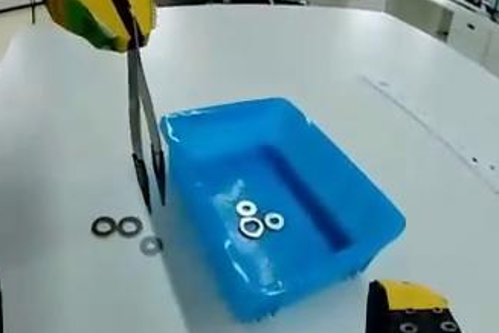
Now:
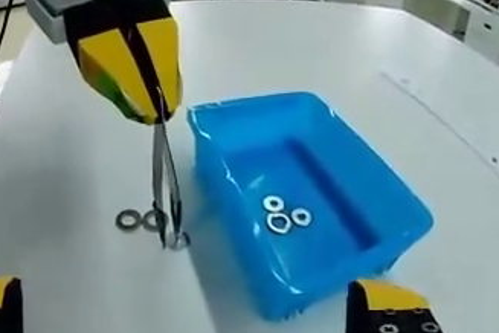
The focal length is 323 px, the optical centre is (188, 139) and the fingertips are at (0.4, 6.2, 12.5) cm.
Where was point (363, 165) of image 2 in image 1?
[336, 170]
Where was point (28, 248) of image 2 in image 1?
[6, 254]
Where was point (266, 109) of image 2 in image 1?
[240, 115]
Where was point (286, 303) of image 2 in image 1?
[258, 306]
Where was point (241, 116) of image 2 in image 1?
[216, 123]
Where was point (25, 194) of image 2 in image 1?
[4, 202]
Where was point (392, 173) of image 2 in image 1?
[365, 177]
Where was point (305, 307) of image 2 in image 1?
[277, 310]
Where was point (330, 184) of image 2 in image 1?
[303, 188]
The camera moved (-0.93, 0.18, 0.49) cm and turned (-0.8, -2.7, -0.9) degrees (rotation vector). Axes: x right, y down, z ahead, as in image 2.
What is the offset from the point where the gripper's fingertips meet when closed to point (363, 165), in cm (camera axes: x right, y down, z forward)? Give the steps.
In image 1: (336, 170)
Lens distortion: too large to triangulate
Estimated depth ≈ 22.1 cm
Right of the camera ≈ 13.4 cm
Down from the camera ≈ 2.0 cm
From the fingertips = (right, down, depth) - fingertips = (13.4, 2.0, 22.1) - (0.4, 6.2, 12.5) = (13.0, -4.2, 9.6) cm
Would closing now pinch that exact spot? no
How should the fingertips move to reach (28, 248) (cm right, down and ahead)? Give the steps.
In image 1: (6, 254)
Lens distortion: too large to triangulate
Estimated depth ≈ 20.6 cm
Right of the camera ≈ -11.7 cm
Down from the camera ≈ 7.9 cm
From the fingertips = (right, down, depth) - fingertips = (-11.7, 7.9, 20.6) - (0.4, 6.2, 12.5) = (-12.1, 1.7, 8.1) cm
Would closing now pinch that exact spot? no
